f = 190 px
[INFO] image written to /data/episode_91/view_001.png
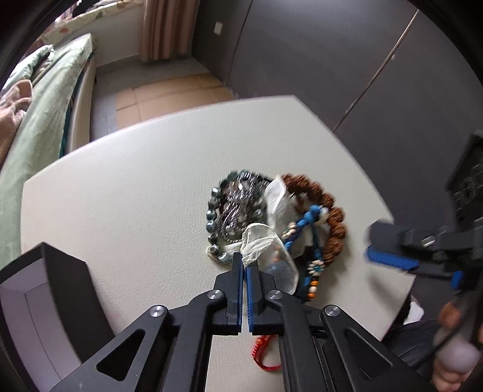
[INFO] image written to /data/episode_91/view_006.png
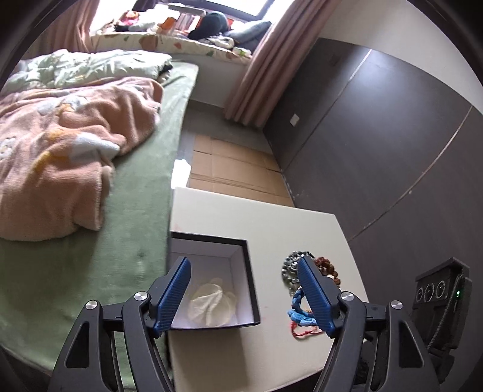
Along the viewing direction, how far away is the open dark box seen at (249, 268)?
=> The camera is 0.229 m from the open dark box seen at (249, 268).
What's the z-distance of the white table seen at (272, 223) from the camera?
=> Looks like 0.376 m.
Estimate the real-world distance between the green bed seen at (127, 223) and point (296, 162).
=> My estimate is 1.204 m.
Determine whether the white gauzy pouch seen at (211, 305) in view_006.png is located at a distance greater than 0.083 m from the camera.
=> Yes
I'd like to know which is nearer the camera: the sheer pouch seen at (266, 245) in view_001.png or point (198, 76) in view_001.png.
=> It's the sheer pouch seen at (266, 245) in view_001.png.
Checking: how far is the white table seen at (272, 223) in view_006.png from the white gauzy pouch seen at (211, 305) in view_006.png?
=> Just about 0.218 m.
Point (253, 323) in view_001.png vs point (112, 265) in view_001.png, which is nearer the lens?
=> Going with point (253, 323) in view_001.png.
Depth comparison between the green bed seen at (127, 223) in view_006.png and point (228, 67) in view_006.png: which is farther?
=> Point (228, 67) in view_006.png lies farther out.
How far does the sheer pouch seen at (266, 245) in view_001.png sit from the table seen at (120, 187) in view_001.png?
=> Just about 0.135 m.
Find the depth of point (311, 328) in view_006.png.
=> Somewhere near 0.256 m.
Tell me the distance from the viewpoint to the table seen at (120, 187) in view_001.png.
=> I'd say 0.141 m.
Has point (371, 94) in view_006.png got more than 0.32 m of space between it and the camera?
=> Yes
